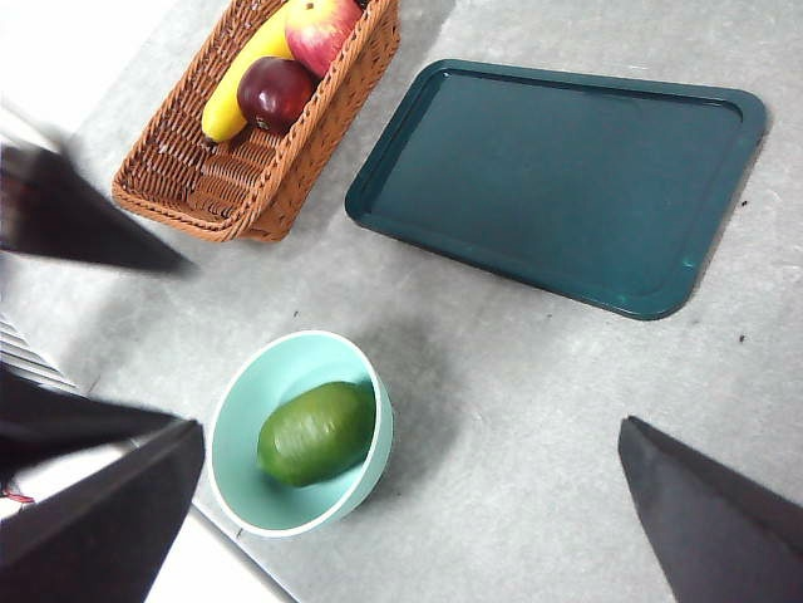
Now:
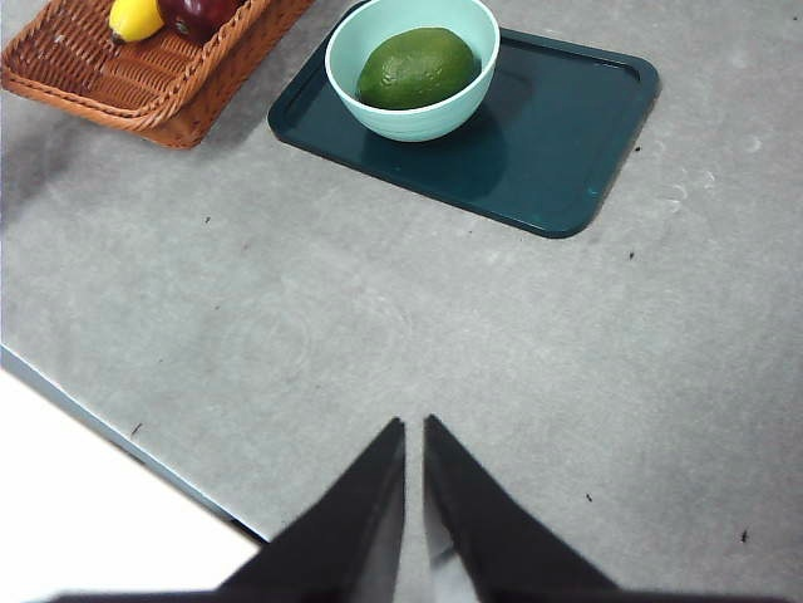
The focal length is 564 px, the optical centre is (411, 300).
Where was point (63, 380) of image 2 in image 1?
hidden
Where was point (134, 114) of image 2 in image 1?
[220, 227]
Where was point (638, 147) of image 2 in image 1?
[744, 201]
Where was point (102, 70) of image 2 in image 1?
[202, 170]
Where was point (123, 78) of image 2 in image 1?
[220, 176]
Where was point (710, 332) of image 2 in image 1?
out of view
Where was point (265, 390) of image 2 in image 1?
hidden
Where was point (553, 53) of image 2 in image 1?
[638, 95]
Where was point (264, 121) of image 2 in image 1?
[342, 206]
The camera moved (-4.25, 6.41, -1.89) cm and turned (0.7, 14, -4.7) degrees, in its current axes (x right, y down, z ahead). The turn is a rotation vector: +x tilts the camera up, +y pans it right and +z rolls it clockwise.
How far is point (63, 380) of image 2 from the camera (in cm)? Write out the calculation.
Same point in image 1: hidden, so can't triangulate
Depth ~ 38.0 cm
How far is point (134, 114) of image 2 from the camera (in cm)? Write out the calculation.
Same point in image 1: (220, 227)
Lens distortion: small
Corrected for the turn = (220, 227) rotated by (-0.7, -14, 4.7) degrees = (57, 202)
Shift in y = 202 - 114 = 88 px
Pixels from centre = 202 - 300 = -98 px
Depth = (focal length * move down - pixels from centre * move ahead) / shift = (564 * 6.41 - (-98) * (-1.89)) / 88 = (3615.24 - 185.22) / 88 = 3430.02 / 88 = 39.0 cm
